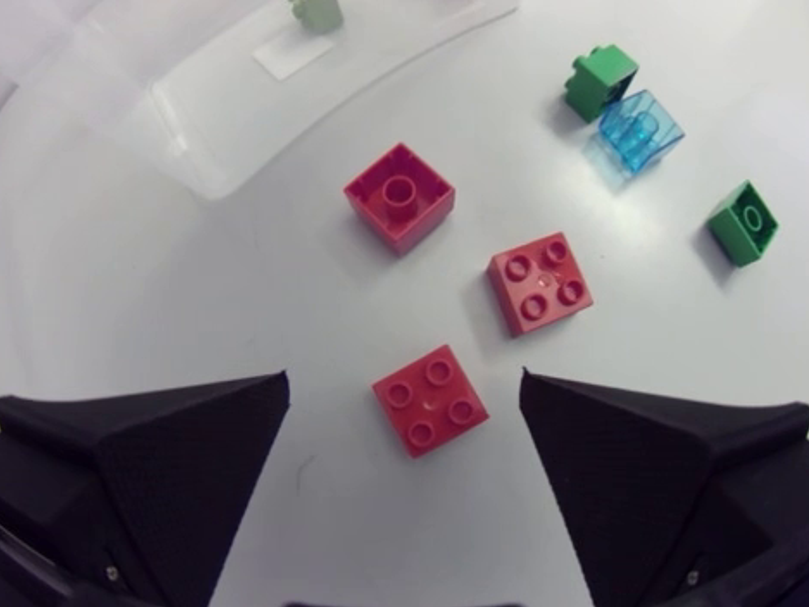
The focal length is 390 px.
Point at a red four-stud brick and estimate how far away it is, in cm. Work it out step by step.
Location: (432, 400)
Opposite edges: (390, 424), (468, 380)
Size in pixels = √((468 − 390)² + (424 − 380)²) = 90 px
Real size ≈ 3.2 cm
Depth = focal length × real size / size in pixels = 390 × 3.2 / 90 = 13.9 cm
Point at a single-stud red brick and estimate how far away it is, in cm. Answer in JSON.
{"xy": [397, 195], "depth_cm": 15.7}
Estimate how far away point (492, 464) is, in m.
0.143
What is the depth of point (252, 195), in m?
0.180
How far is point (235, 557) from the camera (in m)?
0.139
